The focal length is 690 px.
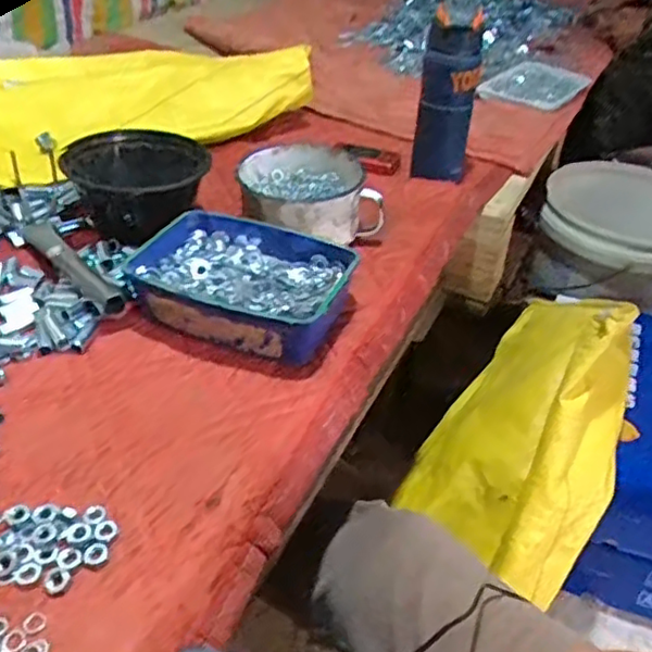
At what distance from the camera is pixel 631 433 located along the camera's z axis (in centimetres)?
91.6

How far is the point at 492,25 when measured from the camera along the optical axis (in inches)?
60.43

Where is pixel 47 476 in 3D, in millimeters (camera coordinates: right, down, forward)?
(-216, 117, 544)

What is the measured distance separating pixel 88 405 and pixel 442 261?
441 mm

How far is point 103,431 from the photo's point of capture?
1.948 feet

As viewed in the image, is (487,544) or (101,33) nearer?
(487,544)

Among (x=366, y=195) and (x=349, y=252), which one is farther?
(x=366, y=195)

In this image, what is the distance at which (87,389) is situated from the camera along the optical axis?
631 mm

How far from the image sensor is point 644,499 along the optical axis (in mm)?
891

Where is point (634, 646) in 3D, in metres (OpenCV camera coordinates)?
(0.446, 0.463, 1.007)

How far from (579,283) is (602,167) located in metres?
0.439

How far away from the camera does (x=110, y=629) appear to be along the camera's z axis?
457 mm

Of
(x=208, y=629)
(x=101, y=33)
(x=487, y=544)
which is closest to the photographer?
(x=208, y=629)

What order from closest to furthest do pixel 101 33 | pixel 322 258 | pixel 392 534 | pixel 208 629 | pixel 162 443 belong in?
pixel 208 629 < pixel 162 443 < pixel 392 534 < pixel 322 258 < pixel 101 33

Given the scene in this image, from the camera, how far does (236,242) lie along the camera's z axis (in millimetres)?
747

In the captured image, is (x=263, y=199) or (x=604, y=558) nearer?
(x=263, y=199)

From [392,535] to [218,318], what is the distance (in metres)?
0.257

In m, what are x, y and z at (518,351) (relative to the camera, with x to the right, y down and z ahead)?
(0.273, 0.036, 0.980)

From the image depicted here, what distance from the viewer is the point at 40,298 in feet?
2.310

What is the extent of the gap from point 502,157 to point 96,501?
85.2 centimetres

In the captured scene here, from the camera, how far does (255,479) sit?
55.7 centimetres

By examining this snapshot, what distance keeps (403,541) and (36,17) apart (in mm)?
1205

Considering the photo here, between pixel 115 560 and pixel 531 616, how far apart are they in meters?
0.352
